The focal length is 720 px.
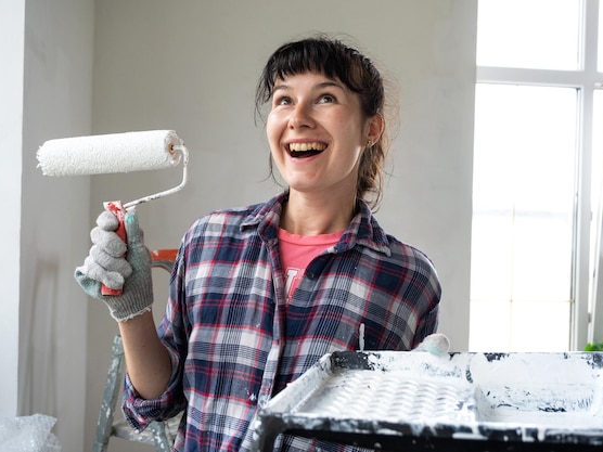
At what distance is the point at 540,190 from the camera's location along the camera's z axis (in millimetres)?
3296

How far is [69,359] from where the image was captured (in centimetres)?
244

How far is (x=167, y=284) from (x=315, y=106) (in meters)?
1.72

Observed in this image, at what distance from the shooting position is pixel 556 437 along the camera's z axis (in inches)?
19.7

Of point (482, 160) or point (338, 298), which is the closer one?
point (338, 298)

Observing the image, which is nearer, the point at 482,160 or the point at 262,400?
the point at 262,400

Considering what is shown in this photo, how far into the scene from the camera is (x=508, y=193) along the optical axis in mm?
3270

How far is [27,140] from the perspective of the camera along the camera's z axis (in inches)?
71.4

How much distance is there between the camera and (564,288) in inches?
131

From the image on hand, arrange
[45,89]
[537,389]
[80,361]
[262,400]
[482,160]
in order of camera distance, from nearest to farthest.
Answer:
[537,389] → [262,400] → [45,89] → [80,361] → [482,160]

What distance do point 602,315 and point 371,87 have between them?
2235 millimetres

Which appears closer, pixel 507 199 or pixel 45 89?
pixel 45 89

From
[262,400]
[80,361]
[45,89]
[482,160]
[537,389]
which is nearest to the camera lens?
[537,389]

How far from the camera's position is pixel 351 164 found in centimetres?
121

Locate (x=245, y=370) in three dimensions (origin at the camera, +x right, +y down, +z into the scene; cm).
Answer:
(-9, 22, 111)

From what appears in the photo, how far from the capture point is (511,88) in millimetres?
3265

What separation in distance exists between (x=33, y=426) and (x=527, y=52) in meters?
2.64

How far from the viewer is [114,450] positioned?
109 inches

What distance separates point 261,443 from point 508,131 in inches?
115

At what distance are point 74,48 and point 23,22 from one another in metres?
0.64

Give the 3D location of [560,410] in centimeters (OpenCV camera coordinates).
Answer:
(29, 21, 81)

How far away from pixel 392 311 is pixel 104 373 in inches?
72.8

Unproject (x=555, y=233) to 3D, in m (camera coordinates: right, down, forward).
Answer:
(1.17, 0.04, 3.31)
